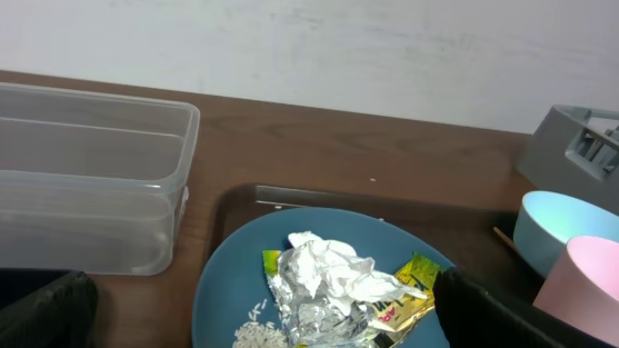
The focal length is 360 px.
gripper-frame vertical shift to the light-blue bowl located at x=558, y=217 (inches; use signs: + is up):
-6.0
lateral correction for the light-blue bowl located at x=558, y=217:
right
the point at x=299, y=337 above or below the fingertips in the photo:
below
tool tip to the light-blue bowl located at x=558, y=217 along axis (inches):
9.8
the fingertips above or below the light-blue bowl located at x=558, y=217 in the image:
below
